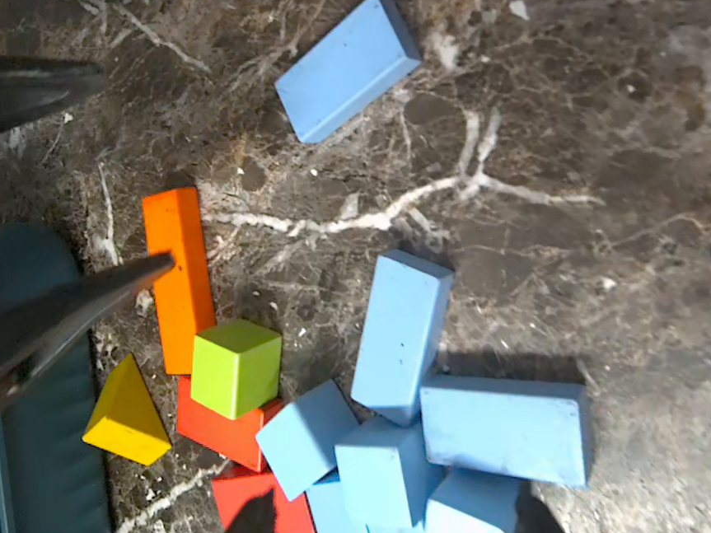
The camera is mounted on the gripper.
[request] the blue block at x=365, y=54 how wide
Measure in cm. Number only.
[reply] 3.2
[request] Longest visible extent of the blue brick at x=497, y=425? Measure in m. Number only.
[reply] 0.062
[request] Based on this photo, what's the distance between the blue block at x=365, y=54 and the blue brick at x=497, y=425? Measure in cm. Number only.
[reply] 14.0
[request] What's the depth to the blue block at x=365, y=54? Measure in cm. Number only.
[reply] 21.9
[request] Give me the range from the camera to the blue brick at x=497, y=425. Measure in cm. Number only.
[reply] 20.1
